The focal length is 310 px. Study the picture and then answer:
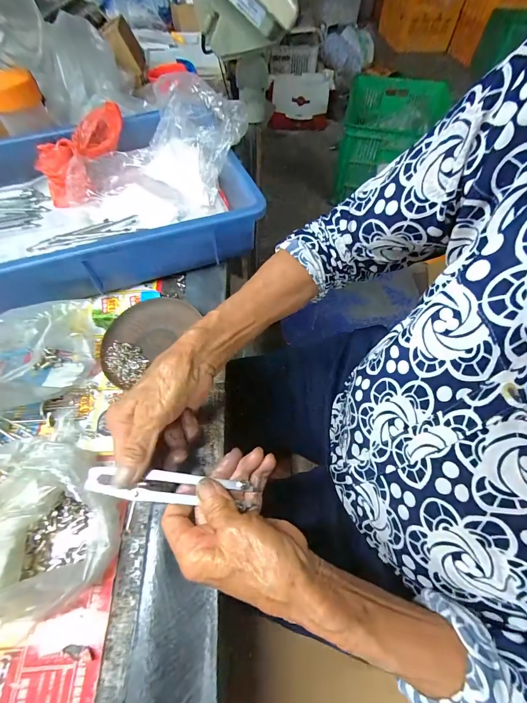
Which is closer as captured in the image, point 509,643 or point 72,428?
point 509,643

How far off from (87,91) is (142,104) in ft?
0.323

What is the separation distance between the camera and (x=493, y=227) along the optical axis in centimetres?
18.2

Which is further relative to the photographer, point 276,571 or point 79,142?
point 79,142

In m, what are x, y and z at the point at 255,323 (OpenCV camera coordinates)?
(-0.008, -0.026, 0.286)

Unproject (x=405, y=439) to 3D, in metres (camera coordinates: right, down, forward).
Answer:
(0.107, 0.067, 0.234)

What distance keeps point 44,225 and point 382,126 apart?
1.653 metres

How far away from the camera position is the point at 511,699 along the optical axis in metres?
0.173

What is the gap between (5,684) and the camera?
0.209 m

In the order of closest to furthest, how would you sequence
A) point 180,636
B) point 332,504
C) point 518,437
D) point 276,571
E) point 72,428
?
point 518,437
point 276,571
point 180,636
point 72,428
point 332,504

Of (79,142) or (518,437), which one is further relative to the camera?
(79,142)

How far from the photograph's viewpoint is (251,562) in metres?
0.183

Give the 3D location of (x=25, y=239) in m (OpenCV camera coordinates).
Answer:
(-0.349, -0.163, 0.455)

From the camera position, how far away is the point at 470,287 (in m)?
0.178

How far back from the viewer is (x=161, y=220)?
46.1 cm

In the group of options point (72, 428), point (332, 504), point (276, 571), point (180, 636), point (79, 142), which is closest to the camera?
point (276, 571)

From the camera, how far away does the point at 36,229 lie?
1.534 feet

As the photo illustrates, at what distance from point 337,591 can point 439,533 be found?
0.080 meters

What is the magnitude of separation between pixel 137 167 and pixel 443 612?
2.087ft

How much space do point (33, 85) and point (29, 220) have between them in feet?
0.666

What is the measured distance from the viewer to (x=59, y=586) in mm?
220

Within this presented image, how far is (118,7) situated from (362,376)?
1.967m

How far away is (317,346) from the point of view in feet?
1.679
